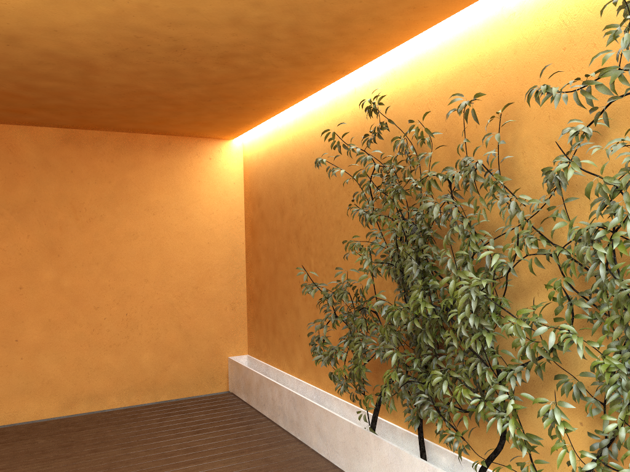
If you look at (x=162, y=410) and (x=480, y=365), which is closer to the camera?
(x=480, y=365)

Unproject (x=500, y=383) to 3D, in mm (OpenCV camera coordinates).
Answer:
(937, 744, 2755)

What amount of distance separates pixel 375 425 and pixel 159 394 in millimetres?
3158

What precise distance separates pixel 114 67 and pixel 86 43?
18.0 inches

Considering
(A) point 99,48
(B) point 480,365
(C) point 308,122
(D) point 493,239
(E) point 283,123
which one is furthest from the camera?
(E) point 283,123

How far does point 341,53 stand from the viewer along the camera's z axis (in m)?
3.70

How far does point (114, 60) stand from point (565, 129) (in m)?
2.89

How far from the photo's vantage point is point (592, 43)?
2.49 meters

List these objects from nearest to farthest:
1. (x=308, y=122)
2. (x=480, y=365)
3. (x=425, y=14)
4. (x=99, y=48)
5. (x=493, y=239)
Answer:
1. (x=480, y=365)
2. (x=493, y=239)
3. (x=425, y=14)
4. (x=99, y=48)
5. (x=308, y=122)

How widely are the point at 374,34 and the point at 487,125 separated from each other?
36.2 inches

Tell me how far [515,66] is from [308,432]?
328cm

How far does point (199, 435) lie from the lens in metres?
4.93

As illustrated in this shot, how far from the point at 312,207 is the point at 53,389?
10.8 ft

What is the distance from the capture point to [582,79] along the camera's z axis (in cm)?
254

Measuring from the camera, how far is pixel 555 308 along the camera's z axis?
2694mm

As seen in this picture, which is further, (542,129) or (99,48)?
(99,48)

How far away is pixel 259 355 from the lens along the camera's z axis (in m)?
6.26

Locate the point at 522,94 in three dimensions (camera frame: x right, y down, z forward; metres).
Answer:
(1.08, -0.74, 2.86)

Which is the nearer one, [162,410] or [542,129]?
[542,129]

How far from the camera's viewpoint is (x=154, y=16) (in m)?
3.04

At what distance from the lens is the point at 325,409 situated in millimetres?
4326

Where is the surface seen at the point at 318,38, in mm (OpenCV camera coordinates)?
(21, -1242, 3427)

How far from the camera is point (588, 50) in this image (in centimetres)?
251
